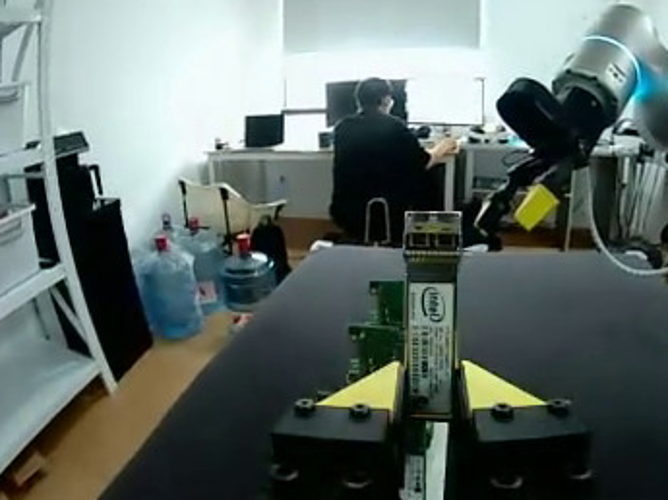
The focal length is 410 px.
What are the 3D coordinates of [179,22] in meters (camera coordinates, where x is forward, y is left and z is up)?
(2.286, 1.123, 1.444)

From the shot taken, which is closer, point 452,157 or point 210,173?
point 452,157

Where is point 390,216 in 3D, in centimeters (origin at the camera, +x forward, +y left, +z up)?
(218.3, -30.2, 18.3)

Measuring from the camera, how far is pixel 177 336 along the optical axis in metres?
1.924

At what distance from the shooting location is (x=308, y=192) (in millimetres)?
3454

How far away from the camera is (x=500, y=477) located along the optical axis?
65 mm

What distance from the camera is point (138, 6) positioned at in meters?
1.900

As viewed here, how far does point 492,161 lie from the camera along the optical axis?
269.2 centimetres

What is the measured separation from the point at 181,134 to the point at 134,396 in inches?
68.05

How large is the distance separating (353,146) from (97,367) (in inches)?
64.88

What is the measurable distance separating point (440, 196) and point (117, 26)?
220.2 cm

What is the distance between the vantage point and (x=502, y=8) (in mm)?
2454

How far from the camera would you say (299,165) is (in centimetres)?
339.6

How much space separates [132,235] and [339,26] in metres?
2.171

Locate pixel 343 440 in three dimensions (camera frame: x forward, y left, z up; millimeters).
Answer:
(74, 0, -37)

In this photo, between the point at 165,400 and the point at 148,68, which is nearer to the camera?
the point at 165,400

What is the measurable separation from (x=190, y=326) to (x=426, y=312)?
2.015 meters

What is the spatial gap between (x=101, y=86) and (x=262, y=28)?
1.747 meters

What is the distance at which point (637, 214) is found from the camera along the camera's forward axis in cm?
204.4

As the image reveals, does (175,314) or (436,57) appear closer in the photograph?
(175,314)

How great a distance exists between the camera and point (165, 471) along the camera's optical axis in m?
0.331

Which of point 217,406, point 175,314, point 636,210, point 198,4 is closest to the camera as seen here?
point 217,406

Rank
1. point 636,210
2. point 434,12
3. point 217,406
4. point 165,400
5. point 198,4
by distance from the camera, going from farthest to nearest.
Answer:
point 434,12, point 198,4, point 636,210, point 165,400, point 217,406
